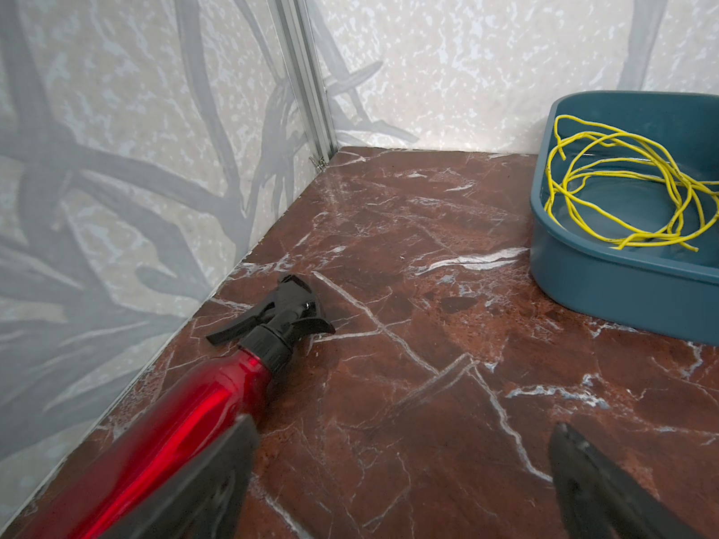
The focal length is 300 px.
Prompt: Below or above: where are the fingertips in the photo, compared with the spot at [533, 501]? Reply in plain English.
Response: In the photo, the fingertips are above the spot at [533, 501].

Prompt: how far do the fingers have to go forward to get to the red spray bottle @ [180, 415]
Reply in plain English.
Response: Only counting the approach direction, the red spray bottle @ [180, 415] is forward of the fingertip plane by 4.5 centimeters.

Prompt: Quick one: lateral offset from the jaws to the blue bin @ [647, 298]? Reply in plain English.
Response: I need to move sideways to line up with the blue bin @ [647, 298], and the move is 14.3 centimeters right.

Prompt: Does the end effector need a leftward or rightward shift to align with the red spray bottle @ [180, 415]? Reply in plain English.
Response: Relative to the gripper, the red spray bottle @ [180, 415] is on the left.

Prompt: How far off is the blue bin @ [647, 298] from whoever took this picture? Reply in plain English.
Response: The scene depth at the blue bin @ [647, 298] is 17.2 centimeters.

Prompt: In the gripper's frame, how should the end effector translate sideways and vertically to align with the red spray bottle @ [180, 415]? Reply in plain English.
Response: The sideways and vertical offset from the gripper's axis to the red spray bottle @ [180, 415] is 10.9 centimeters left and 4.2 centimeters down.

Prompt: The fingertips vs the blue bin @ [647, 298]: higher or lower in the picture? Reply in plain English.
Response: In the picture, the fingertips appear lower than the blue bin @ [647, 298].

